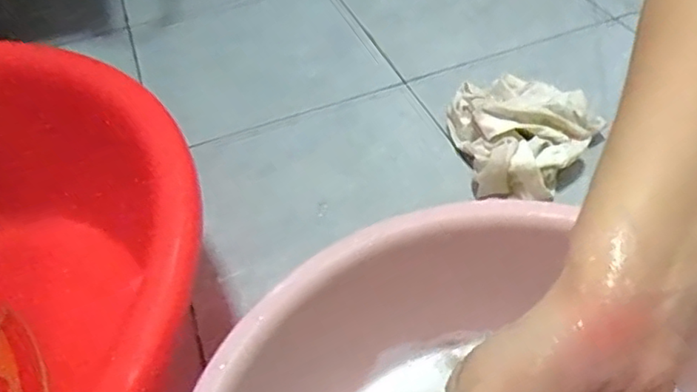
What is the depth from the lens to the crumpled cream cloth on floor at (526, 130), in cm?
58.8
